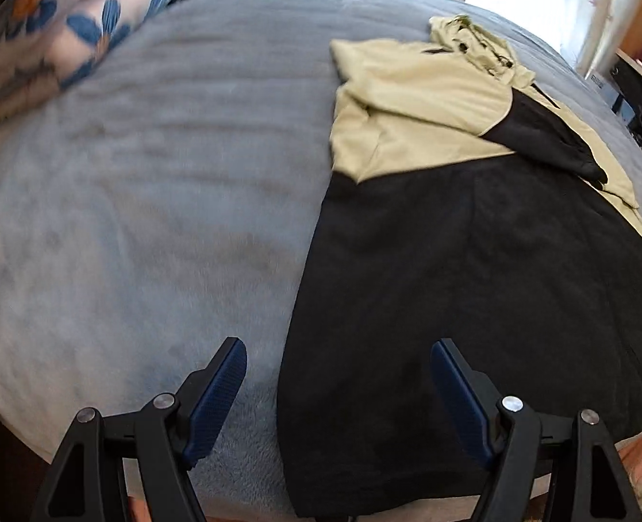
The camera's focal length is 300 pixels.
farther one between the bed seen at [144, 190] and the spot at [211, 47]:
The spot at [211, 47].
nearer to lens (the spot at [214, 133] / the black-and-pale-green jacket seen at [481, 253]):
The black-and-pale-green jacket seen at [481, 253].
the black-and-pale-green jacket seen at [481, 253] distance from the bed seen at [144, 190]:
25.9cm.
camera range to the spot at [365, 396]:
13.4cm.
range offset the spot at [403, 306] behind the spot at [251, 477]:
4.7cm.
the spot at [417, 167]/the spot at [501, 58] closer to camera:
The spot at [417, 167].
